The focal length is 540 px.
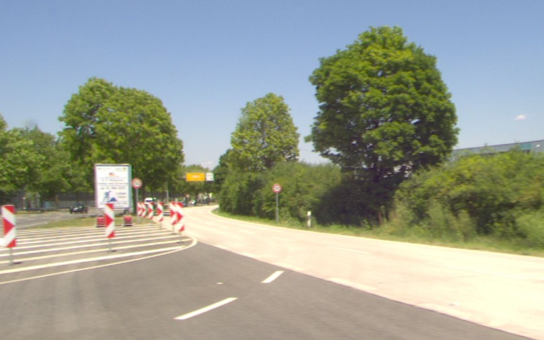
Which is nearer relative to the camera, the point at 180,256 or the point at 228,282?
the point at 228,282

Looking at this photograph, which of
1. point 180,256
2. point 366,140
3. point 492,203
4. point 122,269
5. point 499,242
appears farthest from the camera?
point 366,140

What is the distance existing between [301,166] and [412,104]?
21.7 metres

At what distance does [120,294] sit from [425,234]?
615 inches

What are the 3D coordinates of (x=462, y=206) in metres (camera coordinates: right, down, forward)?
(8.44, 1.55, 22.81)

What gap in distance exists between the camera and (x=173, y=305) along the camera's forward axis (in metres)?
8.13

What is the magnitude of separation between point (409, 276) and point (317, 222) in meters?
26.7

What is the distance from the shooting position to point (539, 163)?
68.7ft

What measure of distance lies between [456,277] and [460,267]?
6.44 feet

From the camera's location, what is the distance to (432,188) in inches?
1066

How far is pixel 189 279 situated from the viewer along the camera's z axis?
1082 cm

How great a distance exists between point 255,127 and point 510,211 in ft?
142

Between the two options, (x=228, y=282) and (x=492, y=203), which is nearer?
(x=228, y=282)

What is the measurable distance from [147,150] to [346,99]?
3143cm

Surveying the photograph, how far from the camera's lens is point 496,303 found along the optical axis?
24.7ft

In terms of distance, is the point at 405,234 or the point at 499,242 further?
the point at 405,234

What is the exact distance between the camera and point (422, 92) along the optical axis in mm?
29340

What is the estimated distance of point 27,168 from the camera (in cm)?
8169

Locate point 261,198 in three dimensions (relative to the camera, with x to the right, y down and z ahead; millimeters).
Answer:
(-898, 2585, 52067)

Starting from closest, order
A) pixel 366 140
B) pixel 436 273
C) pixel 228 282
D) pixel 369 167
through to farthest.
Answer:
pixel 228 282 → pixel 436 273 → pixel 366 140 → pixel 369 167

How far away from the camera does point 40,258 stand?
15.8 m

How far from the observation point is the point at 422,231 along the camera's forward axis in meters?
25.3

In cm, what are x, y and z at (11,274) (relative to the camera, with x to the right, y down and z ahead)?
(-547, 218, 1247)
